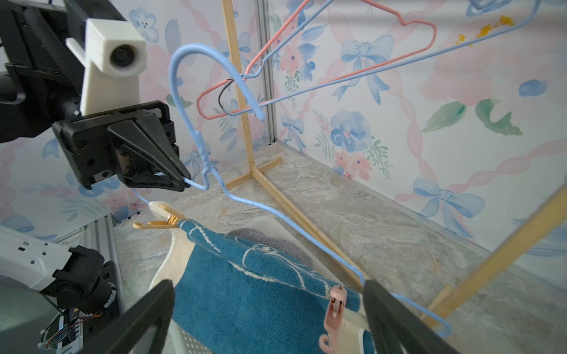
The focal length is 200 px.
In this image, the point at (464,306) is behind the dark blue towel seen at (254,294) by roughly 12 centimeters.
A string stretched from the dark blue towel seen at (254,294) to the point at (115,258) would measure 49 centimeters.
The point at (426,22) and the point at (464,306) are 55 centimeters apart.
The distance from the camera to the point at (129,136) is 18 centimeters.
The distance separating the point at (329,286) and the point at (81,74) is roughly 32 centimeters.
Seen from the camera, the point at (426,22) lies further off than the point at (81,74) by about 22 centimeters.
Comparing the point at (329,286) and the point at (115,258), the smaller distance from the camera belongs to the point at (329,286).
